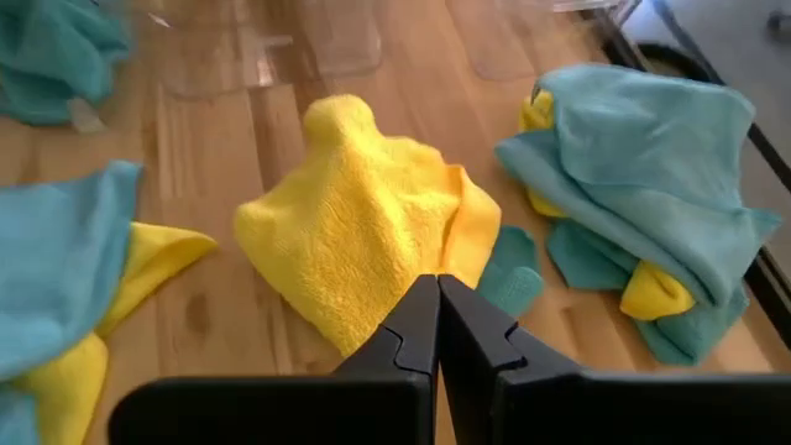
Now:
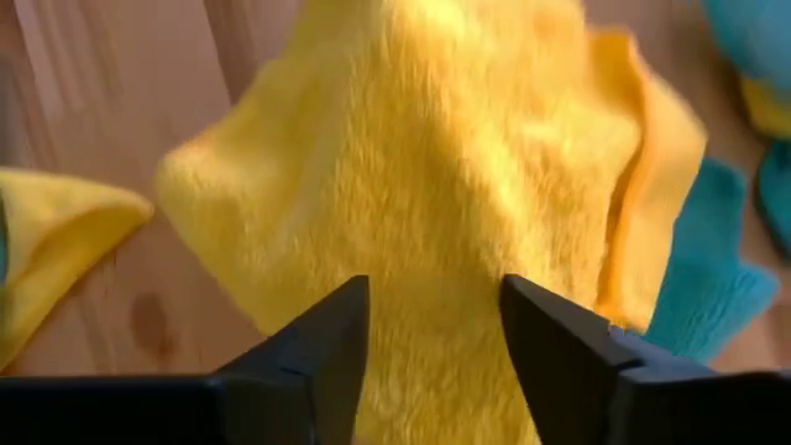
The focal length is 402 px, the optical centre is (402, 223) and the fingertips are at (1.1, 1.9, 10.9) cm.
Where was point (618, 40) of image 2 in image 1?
[456, 168]
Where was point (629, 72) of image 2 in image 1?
[459, 180]
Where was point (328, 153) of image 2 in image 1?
[321, 194]
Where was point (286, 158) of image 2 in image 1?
[298, 204]
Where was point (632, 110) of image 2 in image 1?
[458, 194]
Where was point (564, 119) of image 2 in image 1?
[423, 194]
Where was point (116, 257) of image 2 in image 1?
[183, 274]
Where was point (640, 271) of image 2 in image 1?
[463, 260]
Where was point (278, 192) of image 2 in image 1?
[294, 217]
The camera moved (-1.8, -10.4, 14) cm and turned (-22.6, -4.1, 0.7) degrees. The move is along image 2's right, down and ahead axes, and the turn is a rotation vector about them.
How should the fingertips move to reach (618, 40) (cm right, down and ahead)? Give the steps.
Same point in image 1: (456, 168)
Lens distortion: small
Without the rotation = (456, 168) rotated by (22.6, 4.1, -0.7) degrees = (495, -16)
Disparity in x = 495 - 618 = -123 px
Pixels from centre = 495 - 402 = 93 px
Depth = (focal length * move right - pixels from centre * move ahead) / disparity = (402 * (-1.8) - 93 * 14) / (-123) = (-723.6 - 1302) / (-123) = -2025.6 / (-123) = 16.5 cm
Right of the camera: about 9.0 cm
Down from the camera: about -7.6 cm
Offset = (right, down, depth) - fingertips = (9.0, -7.6, 16.5) - (1.1, 1.9, 10.9) = (7.9, -9.5, 5.6) cm
Between the fingers? no
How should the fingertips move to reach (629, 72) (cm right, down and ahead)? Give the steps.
Same point in image 1: (459, 180)
Lens distortion: small
Without the rotation = (459, 180) rotated by (22.6, 4.1, -0.7) degrees = (497, 0)
Disparity in x = 497 - 629 = -132 px
Pixels from centre = 497 - 402 = 95 px
Depth = (focal length * move right - pixels from centre * move ahead) / disparity = (402 * (-1.8) - 95 * 14) / (-132) = (-723.6 - 1330) / (-132) = -2053.6 / (-132) = 15.6 cm
Right of the camera = (x - centre x) * depth / focal length = (629 - 402) * 15.6 / 402 = 8.8 cm
Down from the camera = (y - centre y) * depth / focal length = (72 - 223) * 15.6 / 402 = -5.9 cm
Offset = (right, down, depth) - fingertips = (8.8, -5.9, 15.6) - (1.1, 1.9, 10.9) = (7.7, -7.8, 4.7) cm
Between the fingers? no
